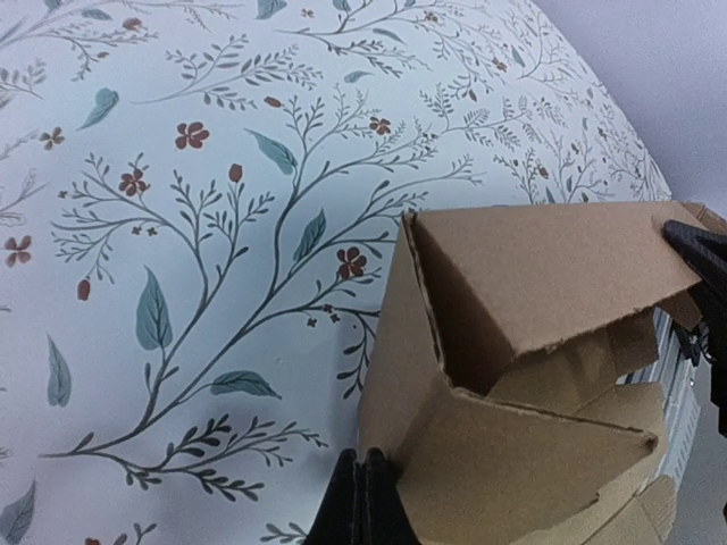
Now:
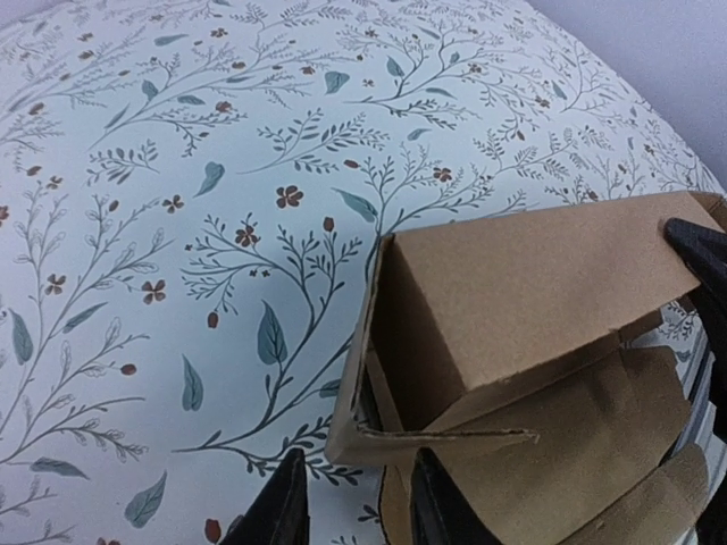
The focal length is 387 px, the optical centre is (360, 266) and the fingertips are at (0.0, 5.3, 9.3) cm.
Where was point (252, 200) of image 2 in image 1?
[146, 137]
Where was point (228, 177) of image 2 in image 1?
[122, 108]
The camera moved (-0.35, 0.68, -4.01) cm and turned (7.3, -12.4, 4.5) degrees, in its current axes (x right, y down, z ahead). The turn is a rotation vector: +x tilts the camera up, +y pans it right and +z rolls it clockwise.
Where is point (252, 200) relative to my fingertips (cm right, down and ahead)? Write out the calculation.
In image 1: (146, 137)
Lens distortion: too large to triangulate
Depth ≈ 21.5 cm
Right of the camera ≈ -6.2 cm
Down from the camera ≈ -3.8 cm
Offset = (right, down, depth) − fingertips = (-6.2, -3.8, 21.5) − (0.0, 5.3, 9.3) = (-6.2, -9.1, 12.2) cm
Between the fingers? no
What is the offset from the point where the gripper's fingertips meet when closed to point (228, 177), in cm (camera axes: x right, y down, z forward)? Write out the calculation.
In image 1: (122, 108)
Lens distortion: too large to triangulate
Depth ≈ 22.0 cm
Right of the camera ≈ -7.9 cm
Down from the camera ≈ -5.4 cm
Offset = (right, down, depth) − fingertips = (-7.9, -5.4, 22.0) − (0.0, 5.3, 9.3) = (-7.9, -10.7, 12.7) cm
Between the fingers? no
